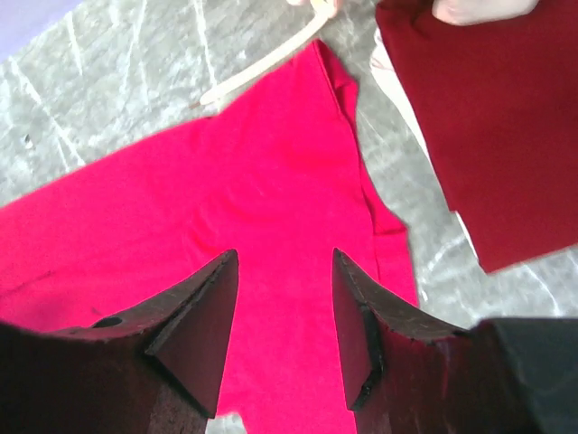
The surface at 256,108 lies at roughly 13.6 inches from the camera.
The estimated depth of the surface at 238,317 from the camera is 15.5 inches.
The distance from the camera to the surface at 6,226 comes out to 17.1 inches.
